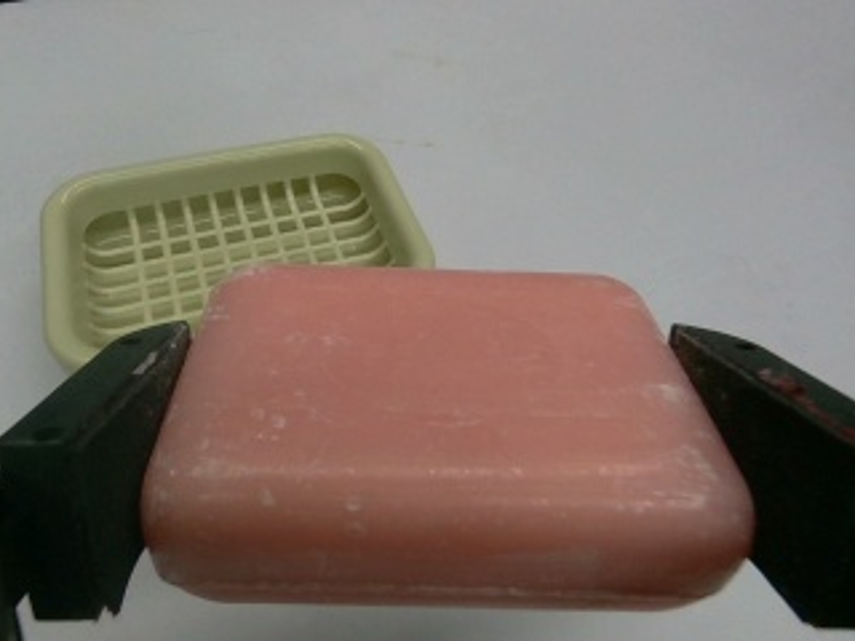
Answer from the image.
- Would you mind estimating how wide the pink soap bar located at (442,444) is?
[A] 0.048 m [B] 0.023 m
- [A]
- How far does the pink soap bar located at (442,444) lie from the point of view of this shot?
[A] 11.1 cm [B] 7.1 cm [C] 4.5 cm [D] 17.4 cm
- [B]
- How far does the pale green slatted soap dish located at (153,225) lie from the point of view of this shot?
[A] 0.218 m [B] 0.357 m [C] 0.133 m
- [A]
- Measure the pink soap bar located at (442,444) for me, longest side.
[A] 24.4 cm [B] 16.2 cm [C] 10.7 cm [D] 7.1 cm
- [D]
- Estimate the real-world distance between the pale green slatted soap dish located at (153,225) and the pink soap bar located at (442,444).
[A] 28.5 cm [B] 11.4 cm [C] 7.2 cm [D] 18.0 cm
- [D]
